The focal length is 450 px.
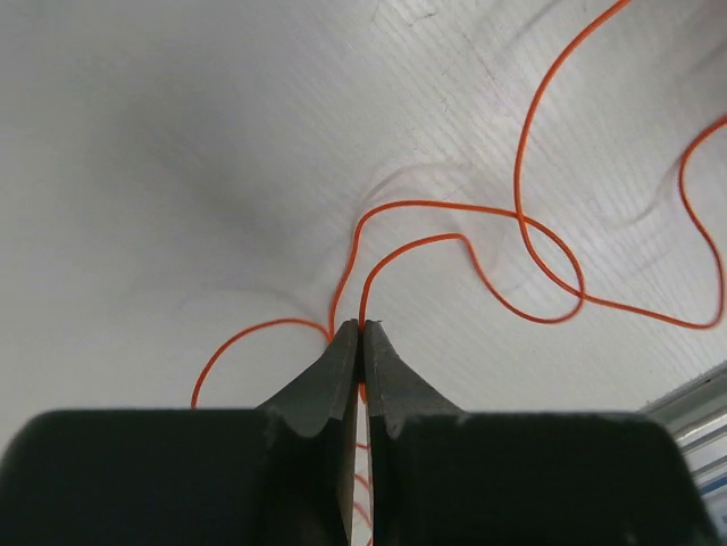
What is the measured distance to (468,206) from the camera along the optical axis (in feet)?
0.558

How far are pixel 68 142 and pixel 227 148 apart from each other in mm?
51

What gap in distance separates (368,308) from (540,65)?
110 mm

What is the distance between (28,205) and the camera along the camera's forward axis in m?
0.155

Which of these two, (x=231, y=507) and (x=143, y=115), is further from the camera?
(x=143, y=115)

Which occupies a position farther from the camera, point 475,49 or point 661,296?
point 661,296

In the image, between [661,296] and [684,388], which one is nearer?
[661,296]

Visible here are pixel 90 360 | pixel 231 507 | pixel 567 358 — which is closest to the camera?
pixel 231 507

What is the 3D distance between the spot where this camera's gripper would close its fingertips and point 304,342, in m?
0.055

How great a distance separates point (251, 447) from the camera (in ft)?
0.104

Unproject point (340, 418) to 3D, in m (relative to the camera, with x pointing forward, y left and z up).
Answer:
(0.071, 0.004, -0.022)

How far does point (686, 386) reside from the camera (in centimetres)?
23.6

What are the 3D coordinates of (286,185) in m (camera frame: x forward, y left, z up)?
(0.160, 0.028, 0.034)

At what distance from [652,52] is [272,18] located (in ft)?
0.409

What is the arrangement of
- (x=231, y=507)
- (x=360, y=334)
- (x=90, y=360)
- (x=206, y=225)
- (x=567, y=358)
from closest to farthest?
(x=231, y=507)
(x=360, y=334)
(x=206, y=225)
(x=90, y=360)
(x=567, y=358)

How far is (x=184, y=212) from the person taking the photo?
0.529ft

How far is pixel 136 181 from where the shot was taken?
0.154 m

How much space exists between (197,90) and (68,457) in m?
0.136

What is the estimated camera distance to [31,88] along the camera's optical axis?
0.136m

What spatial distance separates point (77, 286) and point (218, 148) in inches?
3.21

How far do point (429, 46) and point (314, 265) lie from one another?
0.088m

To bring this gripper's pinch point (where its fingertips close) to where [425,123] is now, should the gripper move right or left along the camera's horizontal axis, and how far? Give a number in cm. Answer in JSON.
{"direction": "right", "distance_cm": 2.2}

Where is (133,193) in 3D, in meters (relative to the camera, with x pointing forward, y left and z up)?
(0.156, 0.082, 0.030)

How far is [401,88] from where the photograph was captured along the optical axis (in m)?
0.146

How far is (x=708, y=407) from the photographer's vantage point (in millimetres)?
249

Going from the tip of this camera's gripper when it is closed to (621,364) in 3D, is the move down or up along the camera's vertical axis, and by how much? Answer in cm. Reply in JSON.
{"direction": "down", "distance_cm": 2.6}

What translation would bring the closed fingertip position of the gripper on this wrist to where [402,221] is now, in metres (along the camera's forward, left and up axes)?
(0.021, -0.016, 0.040)
